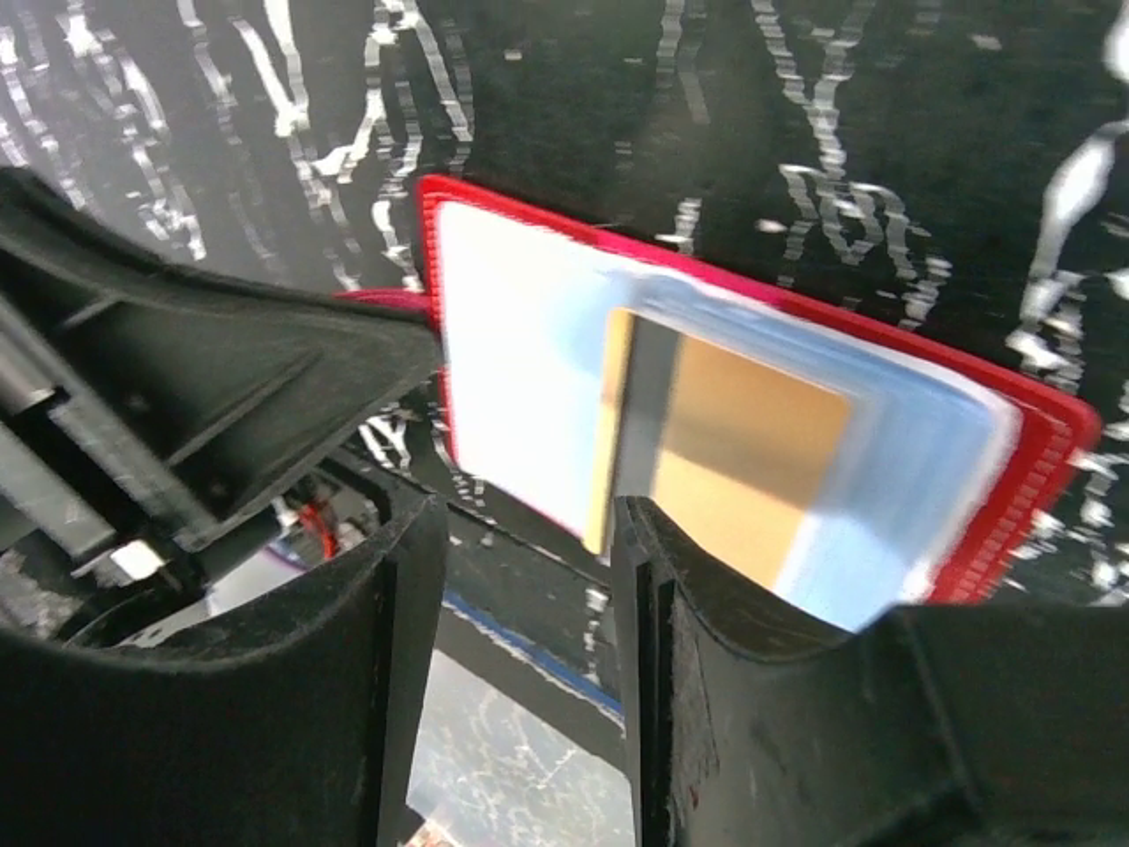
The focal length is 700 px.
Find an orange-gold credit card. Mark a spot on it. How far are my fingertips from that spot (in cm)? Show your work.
Where the fingertips would meet: pixel (527, 508), depth ≈ 14.9 cm
Orange-gold credit card: pixel (715, 433), depth ≈ 15.7 cm
Forward = object depth - fingertip depth = 15.7 - 14.9 = 0.8 cm
Right of the fingertips ≈ 4.2 cm
Down from the fingertips ≈ -1.6 cm
Total distance = √(forward² + right² + down²) = √(0.8² + 4.2² + (-1.6)²) = 4.6 cm
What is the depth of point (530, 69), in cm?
15.0
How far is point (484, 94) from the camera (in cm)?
16.1
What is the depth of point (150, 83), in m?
0.248
